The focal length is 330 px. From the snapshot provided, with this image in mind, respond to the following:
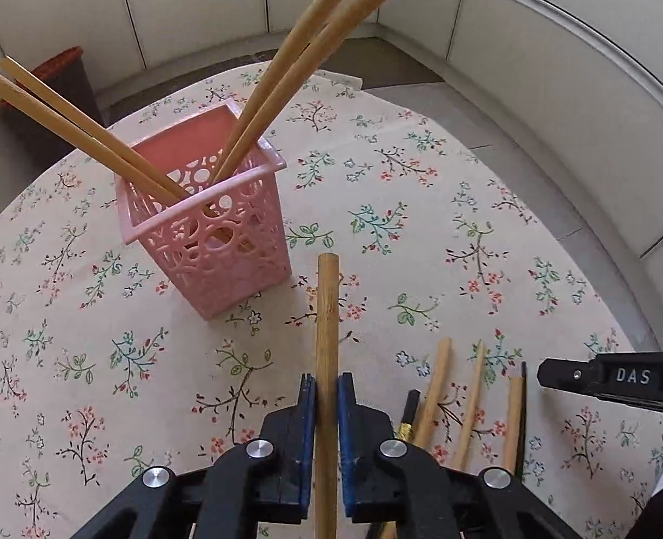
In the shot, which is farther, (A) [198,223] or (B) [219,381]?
(B) [219,381]

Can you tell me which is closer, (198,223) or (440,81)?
(198,223)

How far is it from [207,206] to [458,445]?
7.57 inches

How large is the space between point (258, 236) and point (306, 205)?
0.307ft

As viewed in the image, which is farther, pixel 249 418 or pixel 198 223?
pixel 249 418

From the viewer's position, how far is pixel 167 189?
16.0cm

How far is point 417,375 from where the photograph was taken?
195 millimetres

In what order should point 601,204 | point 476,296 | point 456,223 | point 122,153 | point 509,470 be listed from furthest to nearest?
point 601,204 → point 456,223 → point 476,296 → point 509,470 → point 122,153

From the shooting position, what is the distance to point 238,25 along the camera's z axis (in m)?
0.82

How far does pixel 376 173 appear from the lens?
0.28 metres

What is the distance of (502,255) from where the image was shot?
0.801 ft

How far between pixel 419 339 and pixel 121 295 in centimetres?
21.8

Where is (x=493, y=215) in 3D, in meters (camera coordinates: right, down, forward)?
(0.140, -0.049, 0.265)

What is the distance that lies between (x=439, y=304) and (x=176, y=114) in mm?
329

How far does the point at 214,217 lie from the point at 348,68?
976 mm

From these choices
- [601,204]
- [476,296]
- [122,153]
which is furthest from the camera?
[601,204]

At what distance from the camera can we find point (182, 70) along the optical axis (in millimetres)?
874

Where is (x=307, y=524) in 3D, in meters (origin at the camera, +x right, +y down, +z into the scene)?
(-0.014, 0.143, 0.147)

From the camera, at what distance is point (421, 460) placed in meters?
0.07

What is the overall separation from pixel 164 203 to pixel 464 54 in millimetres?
932

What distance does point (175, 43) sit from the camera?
77.4 cm

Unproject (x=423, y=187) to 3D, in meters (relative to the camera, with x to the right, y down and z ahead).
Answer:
(0.080, -0.072, 0.277)

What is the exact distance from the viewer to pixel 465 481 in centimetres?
6.3
